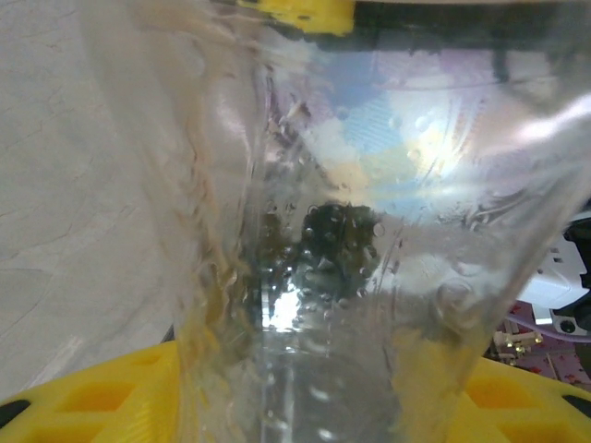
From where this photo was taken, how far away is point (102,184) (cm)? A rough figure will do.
28 cm.
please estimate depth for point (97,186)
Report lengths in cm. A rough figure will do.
28 cm.
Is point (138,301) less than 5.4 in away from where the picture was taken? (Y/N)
N.
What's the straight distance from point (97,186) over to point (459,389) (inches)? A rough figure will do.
11 in.
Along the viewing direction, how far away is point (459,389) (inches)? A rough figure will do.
3 in.
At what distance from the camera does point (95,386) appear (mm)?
70 mm.
